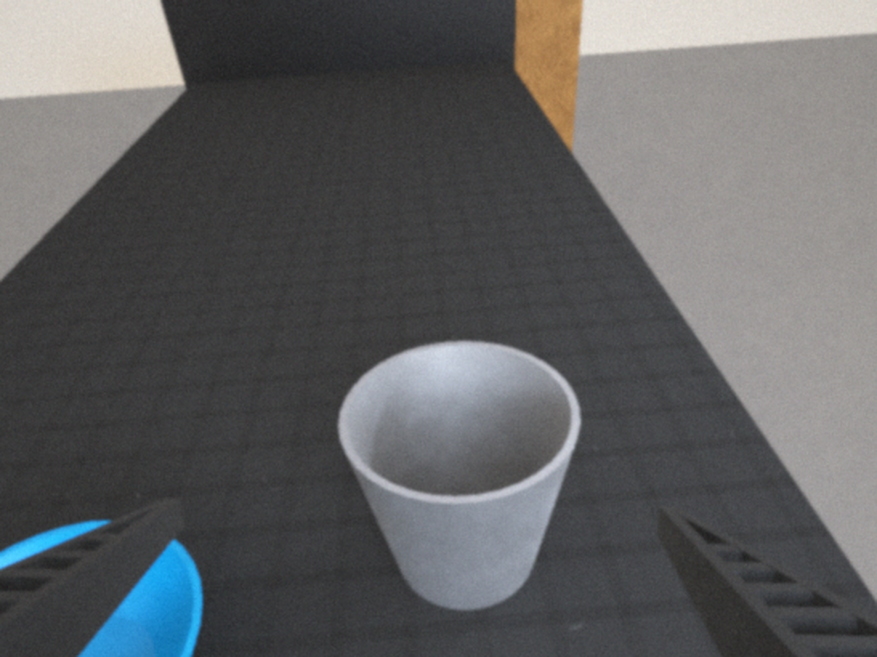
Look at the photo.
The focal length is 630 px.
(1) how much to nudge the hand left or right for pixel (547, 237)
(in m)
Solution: Right by 0.078 metres.
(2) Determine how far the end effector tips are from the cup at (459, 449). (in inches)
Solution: 6.4 inches.
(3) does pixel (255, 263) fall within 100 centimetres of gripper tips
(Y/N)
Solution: Y.
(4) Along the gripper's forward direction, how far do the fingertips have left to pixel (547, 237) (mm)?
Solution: 425 millimetres.
